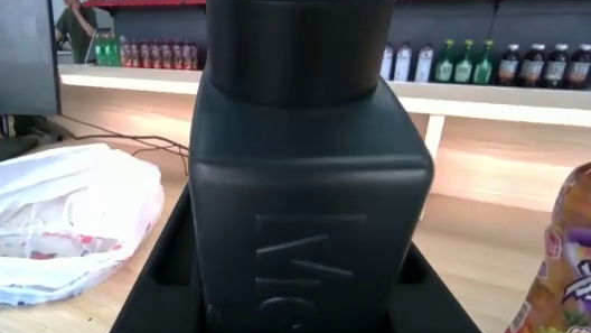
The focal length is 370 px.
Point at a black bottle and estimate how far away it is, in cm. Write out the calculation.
Pixel: (311, 173)
Opposite edges: (190, 167), (432, 167)
Size in the image = 432 − 190 = 242 px
True size ≈ 3.7 cm
Depth = focal length × true size ÷ size in the image = 370 × 3.7 ÷ 242 = 5.7 cm
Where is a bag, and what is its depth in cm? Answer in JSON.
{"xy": [22, 227], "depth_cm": 54.2}
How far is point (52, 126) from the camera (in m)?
0.928
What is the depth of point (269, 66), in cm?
6.1
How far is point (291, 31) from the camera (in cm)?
5.7
